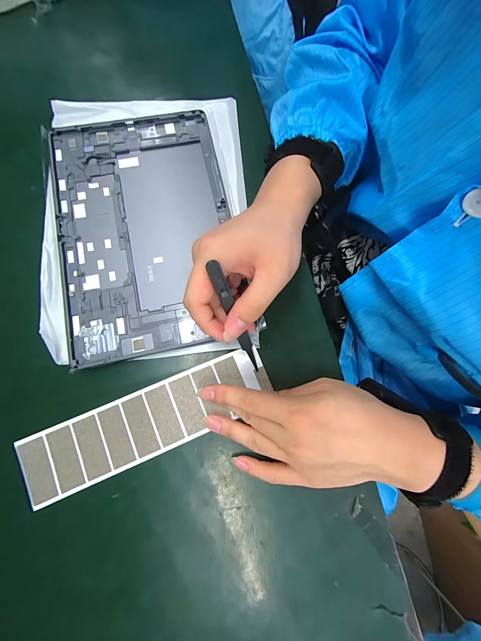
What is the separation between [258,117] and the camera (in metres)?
0.555

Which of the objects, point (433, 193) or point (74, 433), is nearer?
point (433, 193)

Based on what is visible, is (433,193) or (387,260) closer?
(433,193)

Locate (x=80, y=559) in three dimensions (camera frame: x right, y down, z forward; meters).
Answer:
(-0.128, 0.191, 0.220)

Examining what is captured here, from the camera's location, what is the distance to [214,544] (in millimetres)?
220

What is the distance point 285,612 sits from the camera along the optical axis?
0.211m

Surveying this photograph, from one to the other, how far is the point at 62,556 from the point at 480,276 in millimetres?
374

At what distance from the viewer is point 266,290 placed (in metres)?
0.189

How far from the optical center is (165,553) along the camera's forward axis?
221 millimetres

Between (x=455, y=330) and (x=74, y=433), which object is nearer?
(x=455, y=330)

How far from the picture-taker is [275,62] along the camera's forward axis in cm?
56.1

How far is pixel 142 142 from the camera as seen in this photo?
0.952ft

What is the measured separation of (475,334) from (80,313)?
0.315 metres

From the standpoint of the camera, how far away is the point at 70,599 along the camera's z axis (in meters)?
0.215

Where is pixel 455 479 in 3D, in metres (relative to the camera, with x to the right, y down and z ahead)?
(0.153, 0.113, 0.189)

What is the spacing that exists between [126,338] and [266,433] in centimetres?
14.8

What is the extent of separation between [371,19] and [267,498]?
0.421 meters

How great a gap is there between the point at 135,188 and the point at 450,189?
10.75 inches

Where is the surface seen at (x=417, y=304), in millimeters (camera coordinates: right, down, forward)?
(132, -12, 196)

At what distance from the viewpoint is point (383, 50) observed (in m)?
0.229

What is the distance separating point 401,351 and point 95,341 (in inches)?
12.09
